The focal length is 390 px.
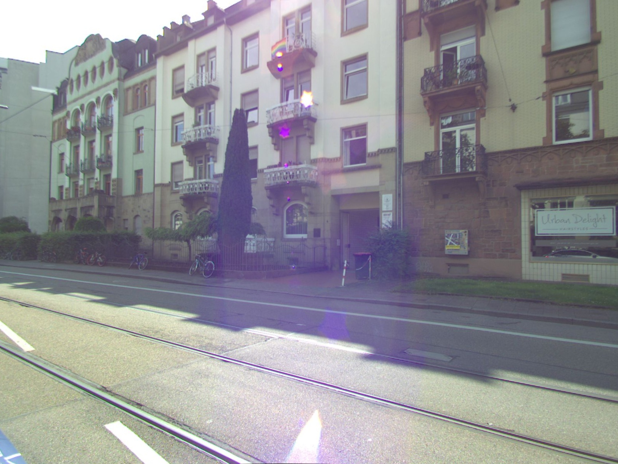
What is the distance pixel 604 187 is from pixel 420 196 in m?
6.45

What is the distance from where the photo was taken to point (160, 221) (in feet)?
94.5

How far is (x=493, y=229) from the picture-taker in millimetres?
16121

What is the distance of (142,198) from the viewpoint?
1202 inches

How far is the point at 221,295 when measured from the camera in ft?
38.3

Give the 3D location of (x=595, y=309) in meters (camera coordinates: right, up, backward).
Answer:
(6.76, -1.78, -9.53)

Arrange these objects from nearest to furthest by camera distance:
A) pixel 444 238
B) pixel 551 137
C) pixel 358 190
pixel 551 137 → pixel 444 238 → pixel 358 190

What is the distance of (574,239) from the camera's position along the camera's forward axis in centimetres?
1746

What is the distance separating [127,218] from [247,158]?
62.9 feet

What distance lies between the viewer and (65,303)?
358 inches

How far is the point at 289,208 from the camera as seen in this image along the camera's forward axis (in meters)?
22.4

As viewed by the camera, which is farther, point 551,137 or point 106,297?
point 551,137

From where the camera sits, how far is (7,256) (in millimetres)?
31067

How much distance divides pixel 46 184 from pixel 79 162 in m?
14.0

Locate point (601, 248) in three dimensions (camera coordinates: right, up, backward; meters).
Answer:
(12.31, -0.69, -17.01)

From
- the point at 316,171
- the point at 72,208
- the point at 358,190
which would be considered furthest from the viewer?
the point at 72,208

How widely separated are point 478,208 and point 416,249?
311cm

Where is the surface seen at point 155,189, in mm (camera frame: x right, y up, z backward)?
(-11959, 3230, -29258)

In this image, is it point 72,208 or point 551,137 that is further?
point 72,208

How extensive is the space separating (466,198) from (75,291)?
15.2 metres

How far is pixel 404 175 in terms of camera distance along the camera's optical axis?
18.3 m

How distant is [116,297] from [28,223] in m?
44.5

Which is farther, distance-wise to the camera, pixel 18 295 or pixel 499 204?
pixel 499 204
